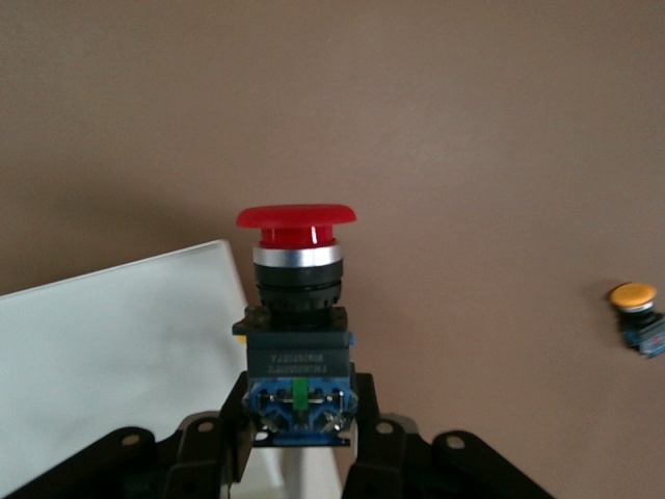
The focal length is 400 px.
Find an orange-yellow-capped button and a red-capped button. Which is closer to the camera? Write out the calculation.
Orange-yellow-capped button: pixel (631, 295), depth ≈ 44.1 cm
Red-capped button: pixel (289, 226), depth ≈ 11.9 cm
Comparison: 11.9 < 44.1
Closer to the camera: red-capped button
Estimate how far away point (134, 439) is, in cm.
11.0
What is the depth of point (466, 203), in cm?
44.0
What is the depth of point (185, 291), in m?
0.294
